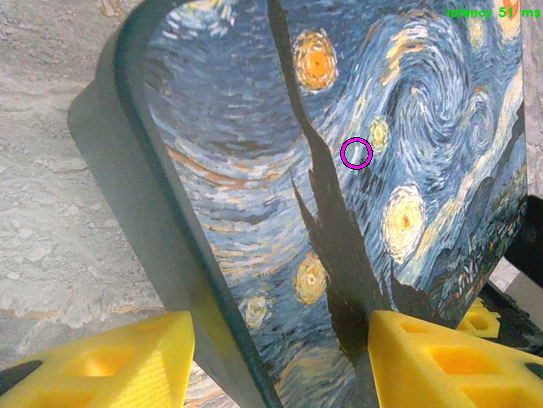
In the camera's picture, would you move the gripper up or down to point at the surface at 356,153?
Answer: up
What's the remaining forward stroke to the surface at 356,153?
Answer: 1.0 cm
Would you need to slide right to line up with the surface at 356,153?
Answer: yes
